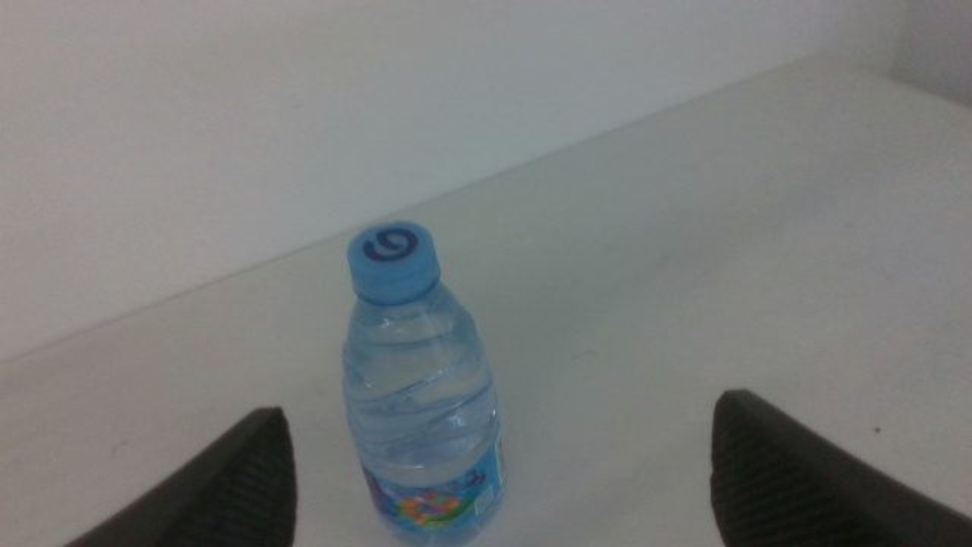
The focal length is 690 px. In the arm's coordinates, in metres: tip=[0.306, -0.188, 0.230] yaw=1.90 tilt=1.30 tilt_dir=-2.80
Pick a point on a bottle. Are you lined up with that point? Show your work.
Bottle: at (421, 397)
Spot straight below the gripper: below the picture
Gap right in the picture ~ -0.033 m
Gap up in the picture ~ 0.104 m
Picture right, in the arm's axes = (cos(yaw), sin(yaw)) = (cos(1.90), sin(1.90)) = (-0.323, 0.946)
Picture up, in the arm's axes = (-sin(yaw), cos(yaw)) = (-0.946, -0.323)
Move = gap right * picture right + gap up * picture up = -0.033 * (-0.323, 0.946) + 0.104 * (-0.946, -0.323) = (-0.088, -0.065) m
New position = tip + move = (0.306, -0.188) + (-0.088, -0.065) = (0.218, -0.253) m
Length of the move = sqrt((-0.088)**2 + (-0.065)**2) = 0.109 m
Lined up (within 0.02 m)? 0.109 >= 0.02, so no
